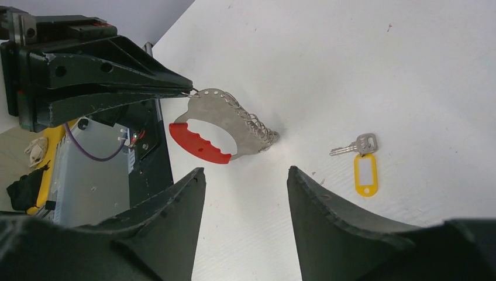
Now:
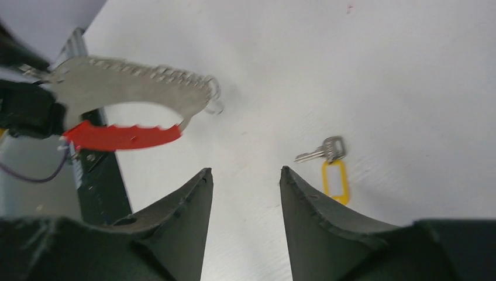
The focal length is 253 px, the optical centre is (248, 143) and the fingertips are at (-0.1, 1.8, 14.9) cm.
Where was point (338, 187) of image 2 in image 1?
[368, 177]
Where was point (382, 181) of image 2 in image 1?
[412, 173]
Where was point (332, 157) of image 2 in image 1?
[364, 151]
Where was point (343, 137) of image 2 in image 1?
[376, 134]
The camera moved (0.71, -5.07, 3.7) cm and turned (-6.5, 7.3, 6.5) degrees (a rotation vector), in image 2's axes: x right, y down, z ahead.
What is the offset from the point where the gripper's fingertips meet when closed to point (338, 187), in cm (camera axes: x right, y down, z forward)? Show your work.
In image 1: (368, 177)
Lens distortion: small
Without the rotation = (368, 177) rotated by (6.5, -7.3, -6.5) degrees = (331, 136)
Parallax in y = 136 − 187 = -51 px
Pixels from centre = 136 − 143 = -7 px
Depth = (focal length × move down − pixels from centre × move ahead) ÷ parallax = (253 × (-5.07) − (-7) × 3.7) ÷ (-51) = (-1282.71 − (-25.9)) ÷ (-51) = -1256.81 ÷ (-51) = 24.6 cm
Right of the camera = (x − centre x) × depth ÷ focal length = (338 − 248) × 24.6 ÷ 253 = 8.8 cm
Down from the camera = (y − centre y) × depth ÷ focal length = (187 − 143) × 24.6 ÷ 253 = 4.3 cm
From the fingertips = (right, down, depth) − fingertips = (8.8, 4.3, 24.6) − (-0.1, 1.8, 14.9) = (8.9, 2.5, 9.7) cm
Between the fingers? no
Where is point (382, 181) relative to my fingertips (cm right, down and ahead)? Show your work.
In image 1: (412, 173)
Lens distortion: small
Without the rotation = (412, 173) rotated by (6.5, -7.3, -6.5) degrees = (370, 127)
Parallax in y = 127 − 181 = -54 px
Pixels from centre = 127 − 143 = -16 px
Depth = (focal length × move down − pixels from centre × move ahead) ÷ parallax = (253 × (-5.07) − (-16) × 3.7) ÷ (-54) = (-1282.71 − (-59.2)) ÷ (-54) = -1223.51 ÷ (-54) = 22.7 cm
Right of the camera ≈ 12.2 cm
Down from the camera ≈ 3.5 cm
From the fingertips = (right, down, depth) − fingertips = (12.2, 3.5, 22.7) − (-0.1, 1.8, 14.9) = (12.3, 1.7, 7.8) cm
Between the fingers? no
